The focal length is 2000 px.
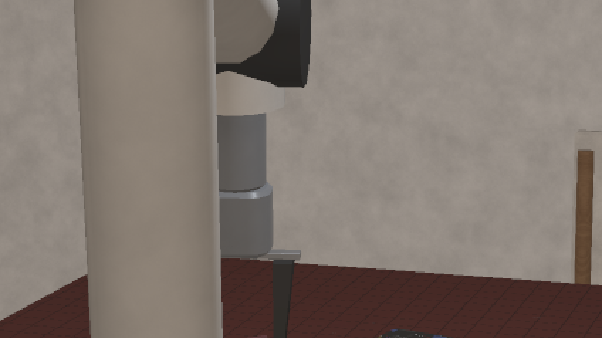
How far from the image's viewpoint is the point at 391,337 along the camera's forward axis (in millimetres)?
1894

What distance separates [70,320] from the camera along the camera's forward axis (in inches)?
88.51

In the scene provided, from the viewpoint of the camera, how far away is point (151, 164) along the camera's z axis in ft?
3.913

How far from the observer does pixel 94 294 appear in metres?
1.244

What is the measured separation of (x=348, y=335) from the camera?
2184 mm

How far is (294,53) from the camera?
5.199ft

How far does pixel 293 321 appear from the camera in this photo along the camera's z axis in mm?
2244

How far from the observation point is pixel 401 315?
7.450 feet
